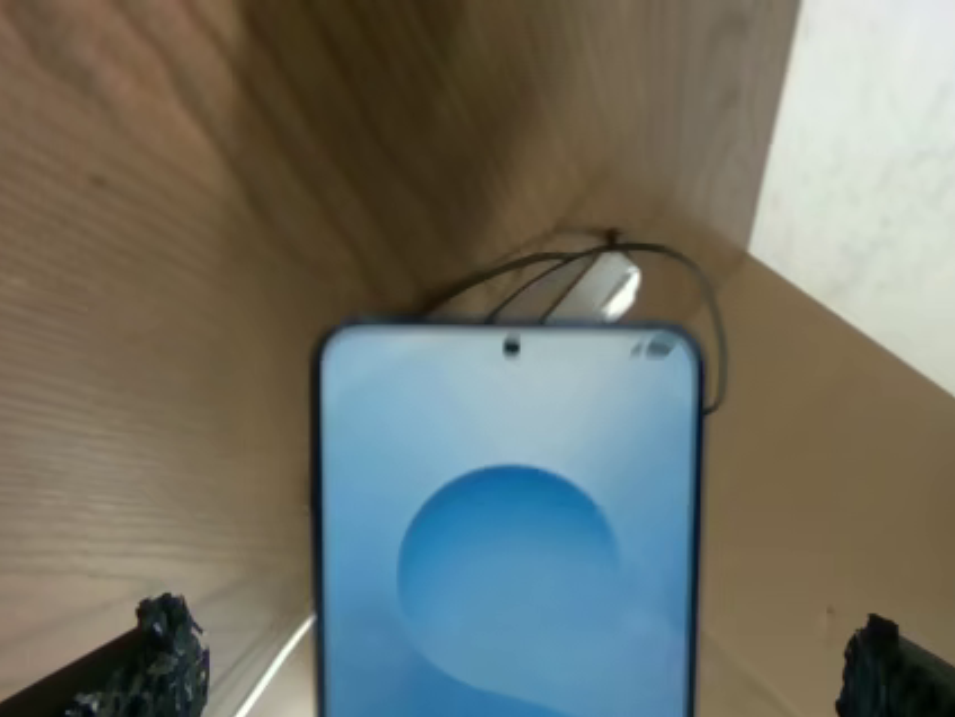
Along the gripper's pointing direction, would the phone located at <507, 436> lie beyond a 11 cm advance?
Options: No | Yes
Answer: No
